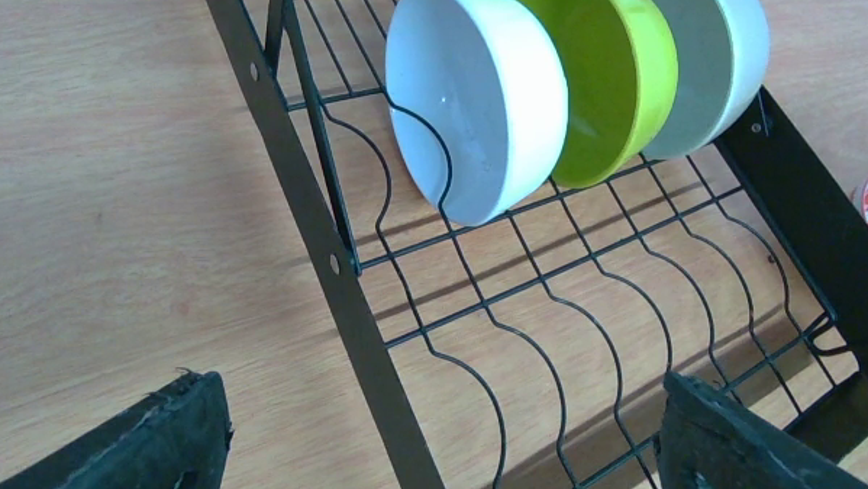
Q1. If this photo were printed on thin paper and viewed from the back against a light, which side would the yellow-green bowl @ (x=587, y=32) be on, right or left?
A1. left

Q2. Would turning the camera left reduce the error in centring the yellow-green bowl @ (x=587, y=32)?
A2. no

